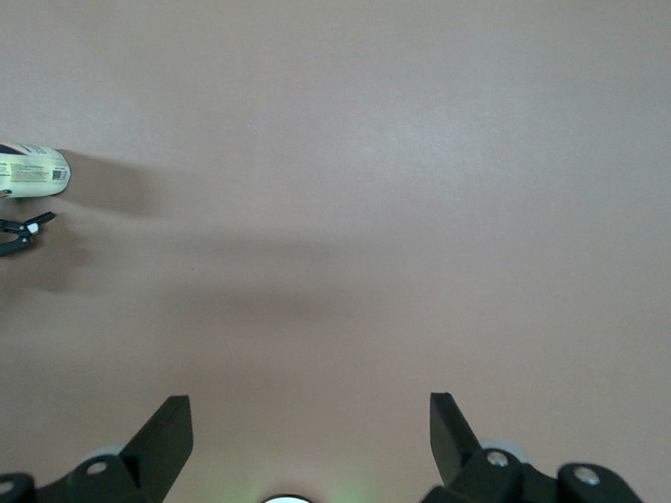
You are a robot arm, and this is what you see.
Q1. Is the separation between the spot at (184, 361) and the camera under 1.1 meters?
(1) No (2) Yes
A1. 2

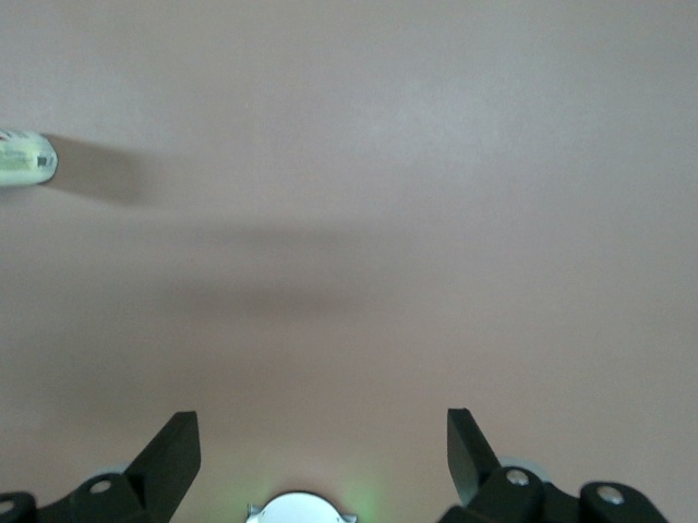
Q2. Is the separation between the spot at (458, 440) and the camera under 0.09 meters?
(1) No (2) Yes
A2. 1

